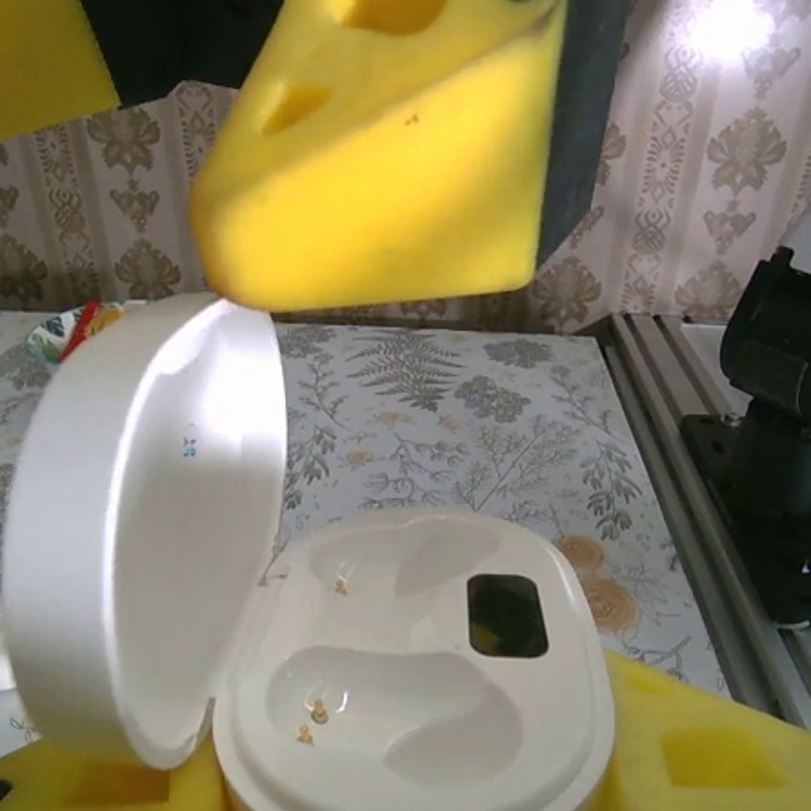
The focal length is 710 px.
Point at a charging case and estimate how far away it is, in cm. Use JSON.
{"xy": [395, 680], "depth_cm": 6.4}
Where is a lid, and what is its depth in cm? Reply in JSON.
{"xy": [117, 626], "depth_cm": 5.1}
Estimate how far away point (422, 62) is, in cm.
6.2
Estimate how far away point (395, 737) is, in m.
0.059
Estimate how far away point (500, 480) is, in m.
0.463
